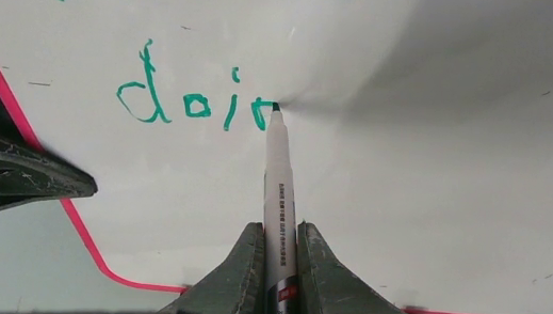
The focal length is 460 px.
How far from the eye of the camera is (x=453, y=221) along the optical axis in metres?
0.232

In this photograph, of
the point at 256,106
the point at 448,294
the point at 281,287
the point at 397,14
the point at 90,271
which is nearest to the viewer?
the point at 281,287

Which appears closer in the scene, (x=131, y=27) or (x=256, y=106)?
(x=131, y=27)

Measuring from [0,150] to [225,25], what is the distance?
0.123 m

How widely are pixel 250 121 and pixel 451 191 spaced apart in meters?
0.101

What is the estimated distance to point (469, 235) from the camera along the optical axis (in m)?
0.238

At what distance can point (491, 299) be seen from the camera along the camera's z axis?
28.5 centimetres

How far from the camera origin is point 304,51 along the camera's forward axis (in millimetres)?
167

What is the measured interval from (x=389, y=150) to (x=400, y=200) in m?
0.037

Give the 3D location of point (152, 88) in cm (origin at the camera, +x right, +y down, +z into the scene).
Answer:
(-5.0, -2.8, 18.8)

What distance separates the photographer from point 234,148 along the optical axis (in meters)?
0.210

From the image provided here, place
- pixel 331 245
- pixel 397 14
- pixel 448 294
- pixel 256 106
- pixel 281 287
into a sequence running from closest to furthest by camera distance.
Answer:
1. pixel 281 287
2. pixel 397 14
3. pixel 256 106
4. pixel 331 245
5. pixel 448 294

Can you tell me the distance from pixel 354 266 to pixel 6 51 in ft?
0.685

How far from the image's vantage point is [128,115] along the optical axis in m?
0.201

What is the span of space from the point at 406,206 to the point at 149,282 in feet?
0.618

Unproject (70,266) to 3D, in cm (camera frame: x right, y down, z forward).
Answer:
(-15.6, 8.3, 34.6)

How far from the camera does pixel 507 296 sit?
28.0 cm

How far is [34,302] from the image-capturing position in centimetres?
34.8

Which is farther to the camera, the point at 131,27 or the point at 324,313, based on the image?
the point at 131,27

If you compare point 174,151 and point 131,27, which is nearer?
point 131,27

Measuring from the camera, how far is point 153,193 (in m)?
0.243

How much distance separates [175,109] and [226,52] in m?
0.039

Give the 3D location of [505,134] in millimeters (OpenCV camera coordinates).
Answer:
(93, -9, 184)
